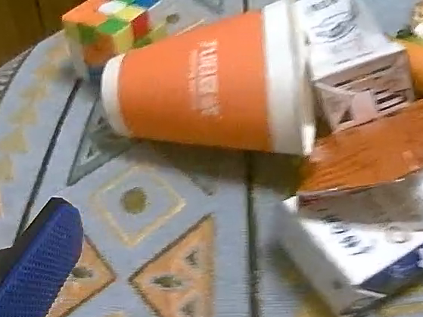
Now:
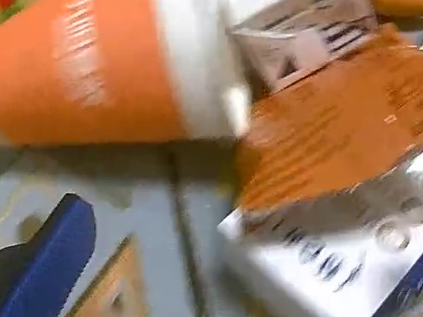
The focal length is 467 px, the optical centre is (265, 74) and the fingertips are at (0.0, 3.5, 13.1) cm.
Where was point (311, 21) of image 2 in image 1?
[366, 86]
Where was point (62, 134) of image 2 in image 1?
[176, 134]
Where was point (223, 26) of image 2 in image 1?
[307, 80]
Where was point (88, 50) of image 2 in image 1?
[210, 78]
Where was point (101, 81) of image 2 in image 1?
[215, 100]
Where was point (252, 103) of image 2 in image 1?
[316, 136]
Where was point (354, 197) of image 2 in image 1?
[375, 203]
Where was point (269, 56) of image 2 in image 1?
[334, 106]
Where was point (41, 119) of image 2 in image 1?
[163, 121]
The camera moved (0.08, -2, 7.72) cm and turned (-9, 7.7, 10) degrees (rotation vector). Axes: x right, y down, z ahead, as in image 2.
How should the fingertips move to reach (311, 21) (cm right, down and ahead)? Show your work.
Same point in image 1: (366, 86)
Lens distortion: small
Corrected for the turn = (366, 86) rotated by (9, -7.7, -10) degrees = (297, 1)
Disparity in y = 1 − 21 = -20 px
Pixels from centre = 1 − 74 = -73 px
Depth = (focal length × move down − pixels from centre × move ahead) ÷ disparity = (467 × (-2) − (-73) × 7.72) ÷ (-20) = (-934 − (-563.56)) ÷ (-20) = -370.44 ÷ (-20) = 18.5 cm
Right of the camera = (x − centre x) × depth ÷ focal length = (311 − 265) × 18.5 ÷ 467 = 1.8 cm
Down from the camera = (y − centre y) × depth ÷ focal length = (21 − 74) × 18.5 ÷ 467 = -2.1 cm
From the fingertips = (right, down, depth) − fingertips = (1.8, -2.1, 18.5) − (0.0, 3.5, 13.1) = (1.8, -5.6, 5.4) cm
Between the fingers? no
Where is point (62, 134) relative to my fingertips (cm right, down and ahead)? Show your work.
Same point in image 1: (176, 134)
Lens distortion: too large to triangulate
Depth by eye ≈ 17.6 cm
Right of the camera ≈ -8.3 cm
Down from the camera ≈ 2.4 cm
From the fingertips = (right, down, depth) − fingertips = (-8.3, 2.4, 17.6) − (0.0, 3.5, 13.1) = (-8.3, -1.1, 4.5) cm
Between the fingers? no
